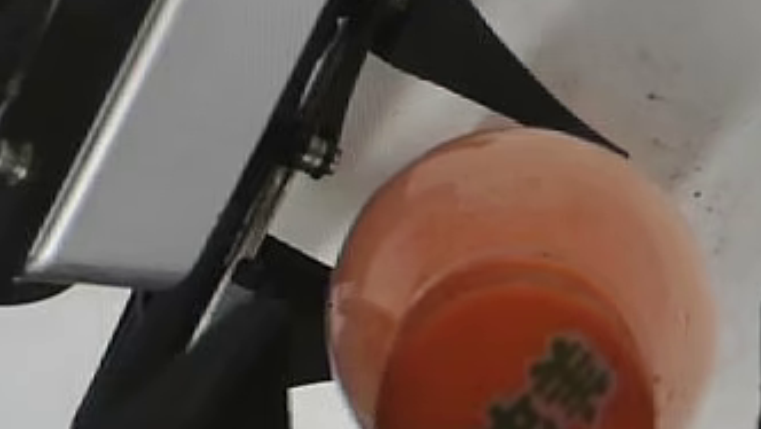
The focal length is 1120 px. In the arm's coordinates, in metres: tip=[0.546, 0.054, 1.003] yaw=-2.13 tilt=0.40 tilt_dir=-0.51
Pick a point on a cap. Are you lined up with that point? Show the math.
Cap: at (516, 423)
Spot straight below the gripper: (530, 383)
Offset right in the picture: about -0.002 m
Offset up in the picture: about -0.002 m
Picture right, in the arm's axes = (cos(yaw), sin(yaw)) = (cos(-2.13), sin(-2.13)) = (-0.531, -0.848)
Picture up, in the arm's axes = (-sin(yaw), cos(yaw)) = (0.848, -0.531)
Move = offset right * picture right + offset up * picture up = -0.002 * (-0.531, -0.848) + (-0.002) * (0.848, -0.531) = (-0.001, 0.003) m
Target = tip + move = (0.546, 0.054) + (-0.001, 0.003) = (0.545, 0.057) m
Length of the move = sqrt((-0.001)^2 + 0.003^2) = 0.003 m
Lined up (within 0.02 m)? 0.003 < 0.02, so yes
